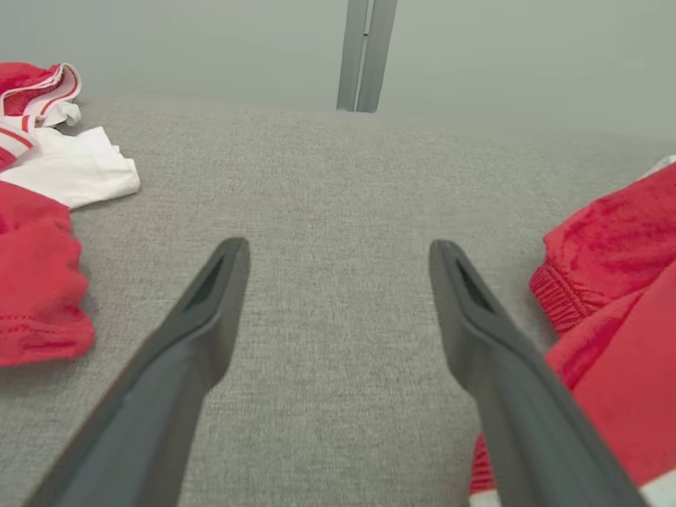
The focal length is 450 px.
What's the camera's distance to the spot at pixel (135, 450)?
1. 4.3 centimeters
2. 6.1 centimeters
2. 6.1 centimeters

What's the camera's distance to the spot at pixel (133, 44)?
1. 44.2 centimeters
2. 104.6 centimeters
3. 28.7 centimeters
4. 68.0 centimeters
4. 68.0 centimeters

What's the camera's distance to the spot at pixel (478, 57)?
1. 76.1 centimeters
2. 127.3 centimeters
1. 76.1 centimeters

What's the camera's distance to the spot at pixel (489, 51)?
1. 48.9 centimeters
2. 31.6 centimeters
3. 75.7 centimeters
3. 75.7 centimeters

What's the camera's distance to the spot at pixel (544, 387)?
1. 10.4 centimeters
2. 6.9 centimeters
2. 6.9 centimeters

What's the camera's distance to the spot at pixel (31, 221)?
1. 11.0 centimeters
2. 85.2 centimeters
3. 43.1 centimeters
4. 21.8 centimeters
4. 21.8 centimeters

